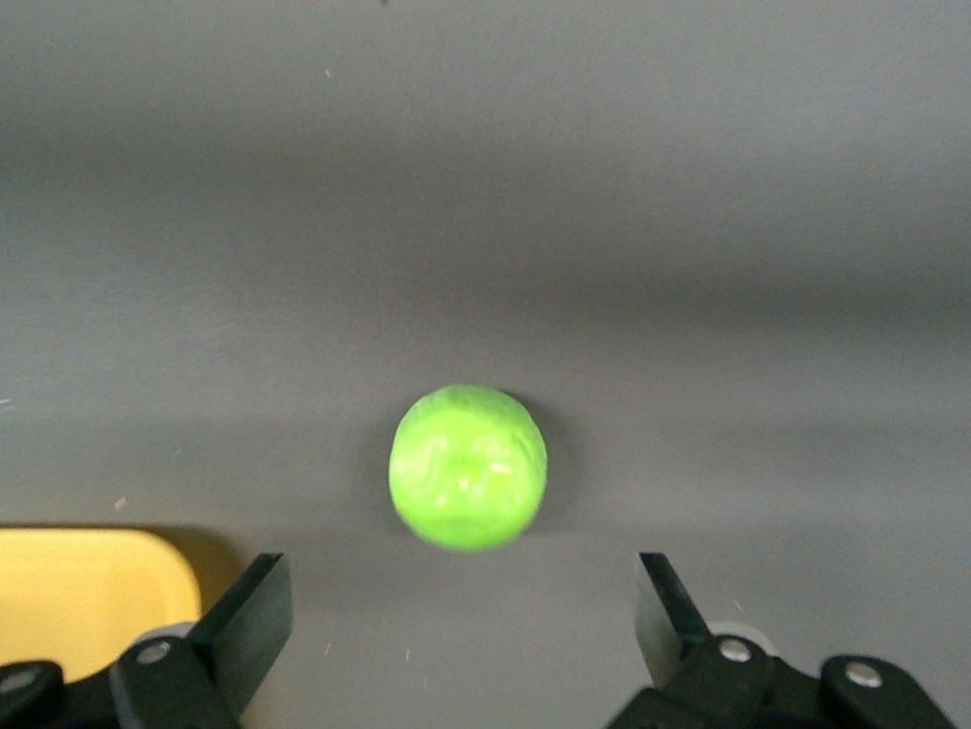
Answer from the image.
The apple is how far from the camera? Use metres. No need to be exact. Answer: 0.24 metres
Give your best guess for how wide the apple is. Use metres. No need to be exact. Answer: 0.07 metres
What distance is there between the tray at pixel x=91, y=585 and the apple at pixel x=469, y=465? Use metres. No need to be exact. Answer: 0.23 metres
